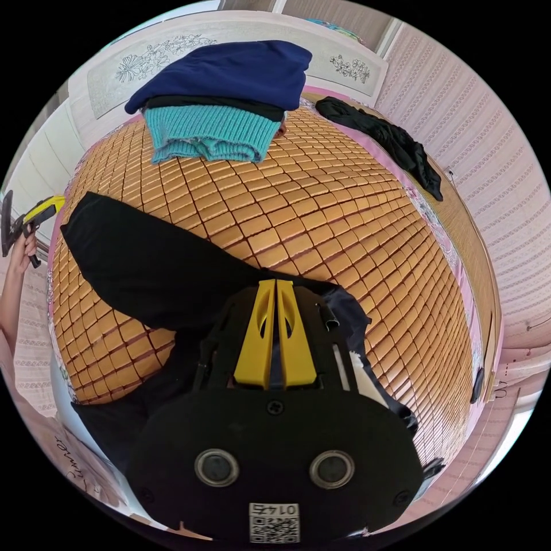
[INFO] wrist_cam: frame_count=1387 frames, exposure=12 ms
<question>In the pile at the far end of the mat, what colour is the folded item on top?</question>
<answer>Blue</answer>
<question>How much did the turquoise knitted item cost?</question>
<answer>The photo doesn't show a price, so I can't tell what it cost.</answer>
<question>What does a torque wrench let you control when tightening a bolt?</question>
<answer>How much twisting force is applied</answer>
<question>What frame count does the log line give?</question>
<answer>The log line gives a frame count of 1387 frames.</answer>
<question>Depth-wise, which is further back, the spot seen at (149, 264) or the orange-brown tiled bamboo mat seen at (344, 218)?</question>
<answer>the orange-brown tiled bamboo mat</answer>
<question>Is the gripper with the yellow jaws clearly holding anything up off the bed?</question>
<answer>No, its yellow jaws don't appear to be lifting anything, though there is black fabric just beneath them.</answer>
